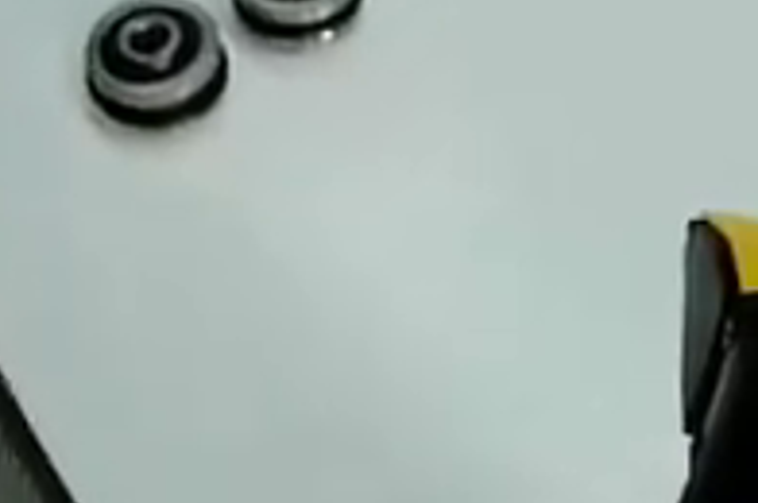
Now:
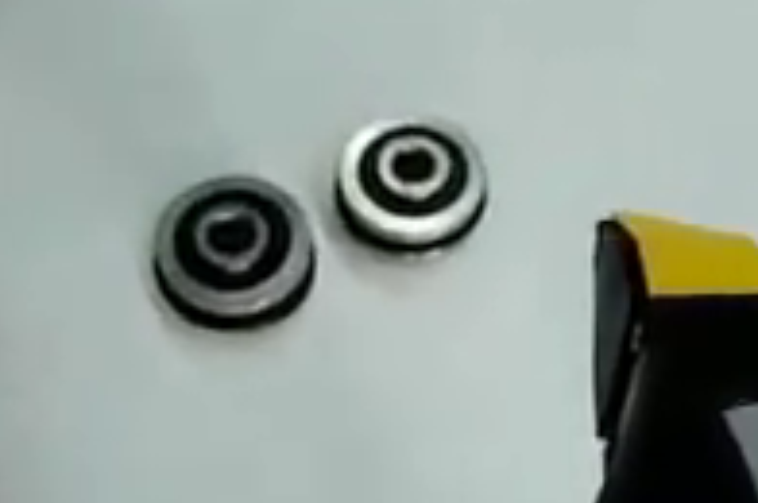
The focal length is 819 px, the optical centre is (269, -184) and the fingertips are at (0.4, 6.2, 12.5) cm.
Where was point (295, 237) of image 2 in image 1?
[205, 36]
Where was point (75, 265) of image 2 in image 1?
[14, 90]
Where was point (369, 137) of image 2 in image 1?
out of view
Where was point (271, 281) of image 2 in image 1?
[188, 71]
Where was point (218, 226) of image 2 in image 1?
[137, 34]
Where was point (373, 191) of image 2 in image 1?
out of view
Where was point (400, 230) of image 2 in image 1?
[291, 15]
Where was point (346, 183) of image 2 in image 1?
out of view
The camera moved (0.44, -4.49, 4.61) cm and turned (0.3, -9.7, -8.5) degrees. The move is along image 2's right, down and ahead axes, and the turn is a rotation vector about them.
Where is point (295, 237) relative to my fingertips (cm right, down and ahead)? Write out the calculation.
In image 1: (205, 36)
Lens distortion: too large to triangulate
Depth ≈ 19.0 cm
Right of the camera ≈ 0.7 cm
Down from the camera ≈ 10.8 cm
From the fingertips = (right, down, depth) − fingertips = (0.7, 10.8, 19.0) − (0.4, 6.2, 12.5) = (0.3, 4.6, 6.5) cm
Between the fingers? no
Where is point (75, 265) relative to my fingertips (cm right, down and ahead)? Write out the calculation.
In image 1: (14, 90)
Lens distortion: too large to triangulate
Depth ≈ 20.1 cm
Right of the camera ≈ -5.4 cm
Down from the camera ≈ 12.6 cm
From the fingertips = (right, down, depth) − fingertips = (-5.4, 12.6, 20.1) − (0.4, 6.2, 12.5) = (-5.8, 6.4, 7.6) cm
Between the fingers? no
